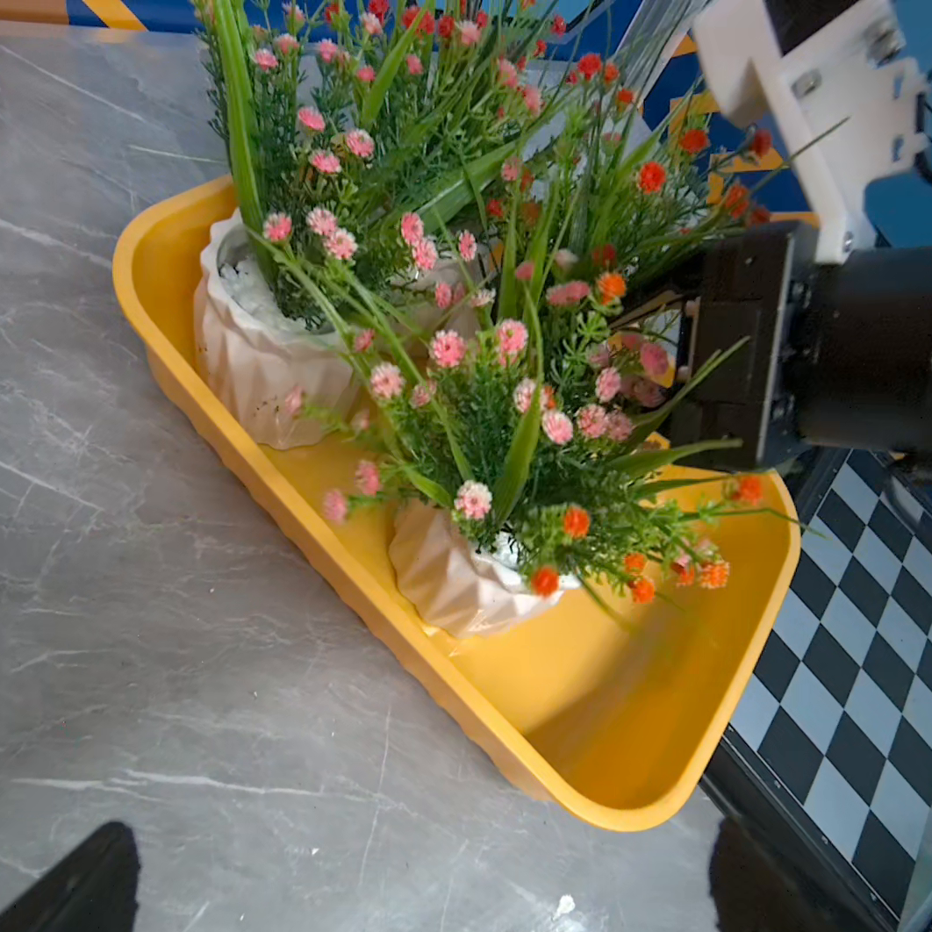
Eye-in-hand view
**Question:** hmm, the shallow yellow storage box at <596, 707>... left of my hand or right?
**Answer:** Right

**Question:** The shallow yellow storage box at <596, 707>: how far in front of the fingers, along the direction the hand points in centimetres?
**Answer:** 19.1 cm

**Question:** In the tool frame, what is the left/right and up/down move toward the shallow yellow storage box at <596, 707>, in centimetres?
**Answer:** Right by 9.5 cm, down by 15.4 cm

